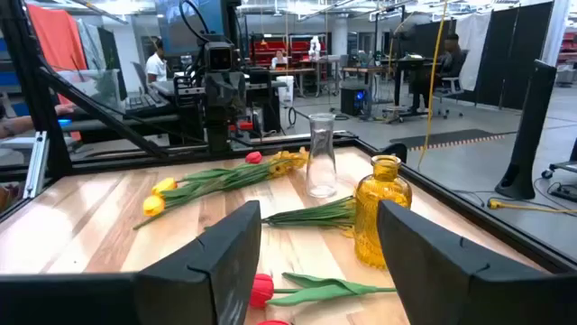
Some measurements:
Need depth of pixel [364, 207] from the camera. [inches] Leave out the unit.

13.4

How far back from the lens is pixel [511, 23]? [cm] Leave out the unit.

470.6

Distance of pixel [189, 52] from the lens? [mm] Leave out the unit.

1332

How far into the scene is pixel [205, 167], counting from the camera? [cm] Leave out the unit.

70.3

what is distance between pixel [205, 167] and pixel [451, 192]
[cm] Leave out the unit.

52.7

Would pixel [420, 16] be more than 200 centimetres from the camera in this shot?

Yes.

